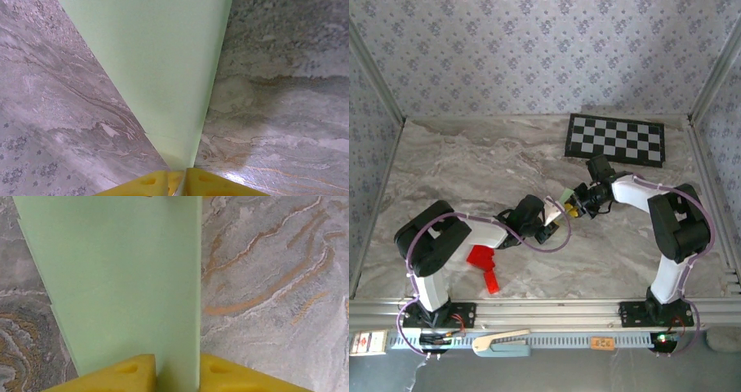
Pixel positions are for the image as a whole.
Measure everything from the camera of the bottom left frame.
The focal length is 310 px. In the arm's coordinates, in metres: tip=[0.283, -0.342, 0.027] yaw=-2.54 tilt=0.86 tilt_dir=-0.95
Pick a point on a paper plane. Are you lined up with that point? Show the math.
Paper plane: pixel (125, 263)
Going straight down, the gripper lands at: (171, 371)
Offset right in the picture: about -0.016 m
Offset up in the picture: about 0.037 m
Picture right, in the arm's axes = (cos(yaw), sin(yaw)) = (cos(-2.54), sin(-2.54)) = (-0.824, -0.566)
Picture up, in the arm's axes = (-sin(yaw), cos(yaw)) = (0.566, -0.824)
Move = offset right * picture right + offset up * picture up = -0.016 * (-0.824, -0.566) + 0.037 * (0.566, -0.824) = (0.034, -0.021) m
New position = tip + move = (0.283, -0.342) + (0.034, -0.021) = (0.317, -0.363) m
Distance to move = sqrt(0.034^2 + (-0.021)^2) = 0.040 m
Lined up (within 0.02 m)? 0.040 >= 0.02, so no
